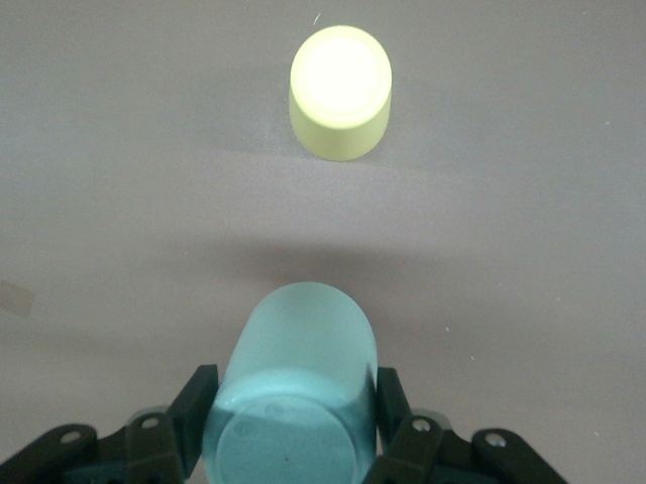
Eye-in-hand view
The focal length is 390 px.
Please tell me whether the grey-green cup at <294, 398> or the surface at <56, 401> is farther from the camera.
the surface at <56, 401>
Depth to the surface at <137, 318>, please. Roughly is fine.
approximately 32 centimetres
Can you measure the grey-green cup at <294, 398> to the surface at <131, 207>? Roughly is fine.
approximately 25 centimetres
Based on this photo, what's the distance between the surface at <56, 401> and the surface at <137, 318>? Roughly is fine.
approximately 10 centimetres
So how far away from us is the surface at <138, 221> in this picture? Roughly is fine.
approximately 31 centimetres
